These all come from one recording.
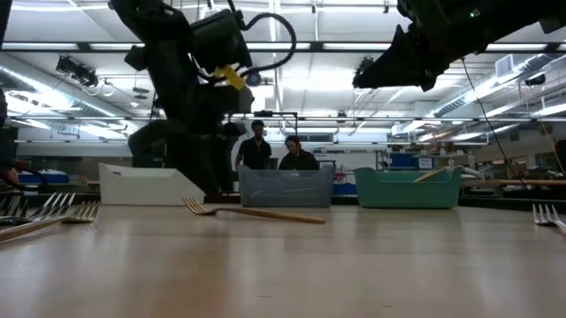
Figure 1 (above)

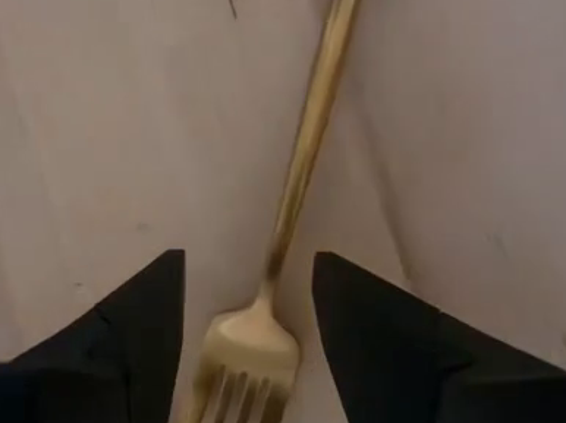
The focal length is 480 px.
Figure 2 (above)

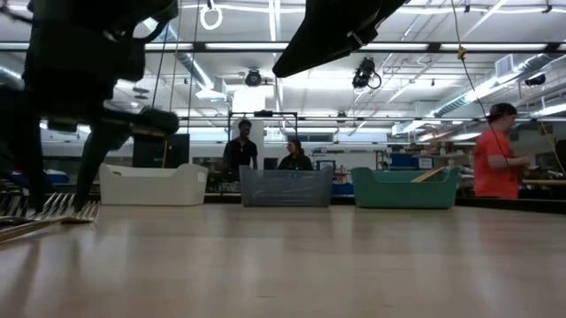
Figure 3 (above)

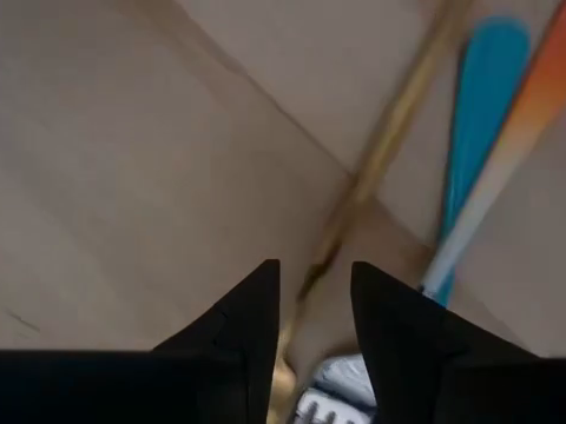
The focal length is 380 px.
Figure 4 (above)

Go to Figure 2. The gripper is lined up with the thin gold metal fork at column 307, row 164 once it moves 2 cm to the right and 2 cm up.
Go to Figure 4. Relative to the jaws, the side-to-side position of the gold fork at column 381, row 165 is 2 cm to the right.
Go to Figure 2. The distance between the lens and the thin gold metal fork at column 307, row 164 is 13 cm.
